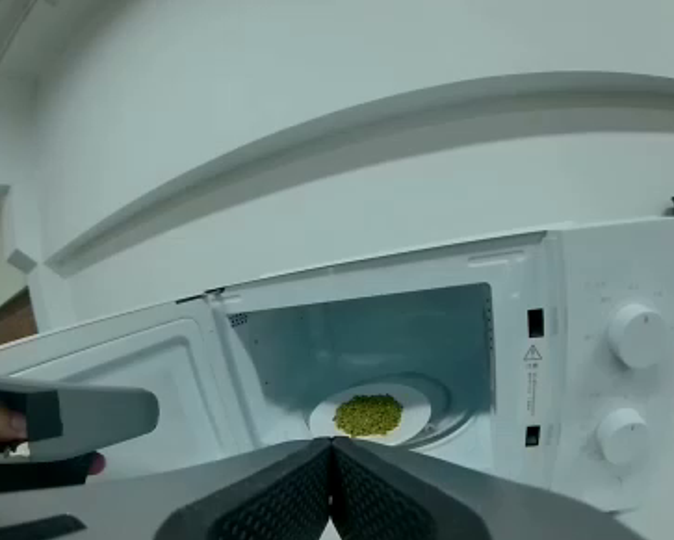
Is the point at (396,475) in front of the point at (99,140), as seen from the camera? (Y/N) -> Y
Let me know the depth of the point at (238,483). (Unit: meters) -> 0.066 metres
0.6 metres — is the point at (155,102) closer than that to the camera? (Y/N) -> N
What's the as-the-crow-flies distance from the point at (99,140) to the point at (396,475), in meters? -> 1.881 metres
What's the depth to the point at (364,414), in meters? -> 0.330 metres
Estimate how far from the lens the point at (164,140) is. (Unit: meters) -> 1.062 metres
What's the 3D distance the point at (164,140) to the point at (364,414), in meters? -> 1.314 metres
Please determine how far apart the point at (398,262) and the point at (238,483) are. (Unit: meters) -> 0.189 metres
